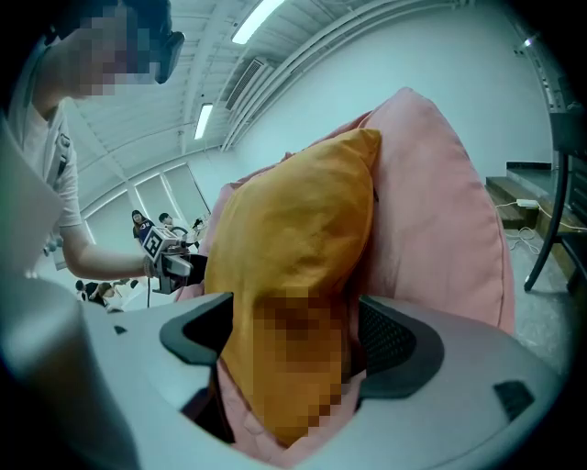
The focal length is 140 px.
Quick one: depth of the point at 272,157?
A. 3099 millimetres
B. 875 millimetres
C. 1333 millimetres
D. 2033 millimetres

A

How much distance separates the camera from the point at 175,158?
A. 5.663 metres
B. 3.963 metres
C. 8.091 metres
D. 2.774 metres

D

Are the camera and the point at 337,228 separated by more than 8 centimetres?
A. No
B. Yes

B

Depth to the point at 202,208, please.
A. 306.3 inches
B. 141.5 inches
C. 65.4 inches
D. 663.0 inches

B

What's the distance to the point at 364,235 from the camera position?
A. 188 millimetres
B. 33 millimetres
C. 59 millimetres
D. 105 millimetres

D

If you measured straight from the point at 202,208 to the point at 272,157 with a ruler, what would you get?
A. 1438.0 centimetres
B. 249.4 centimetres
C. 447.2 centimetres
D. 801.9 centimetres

B

